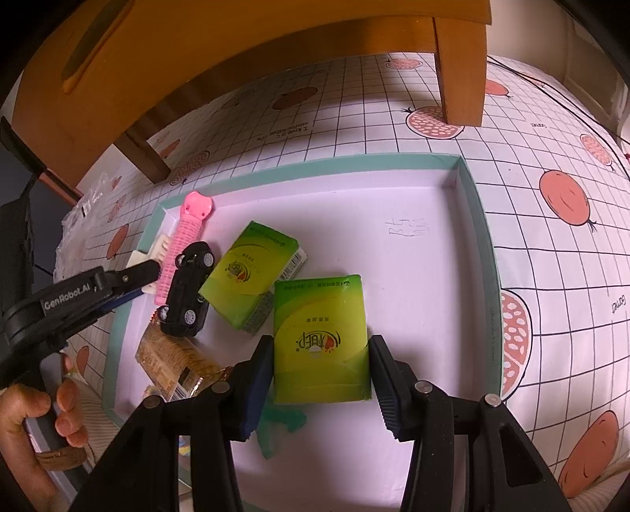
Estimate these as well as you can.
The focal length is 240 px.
Looking through the camera, the surface at x=284, y=481 is about 10.7 cm away.
The surface at x=311, y=75 and the surface at x=439, y=102 are 25.1 cm apart.
The camera sees the surface at x=311, y=75 at a depth of 31.8 cm.
The depth at the surface at x=419, y=207 is 15.1 cm.
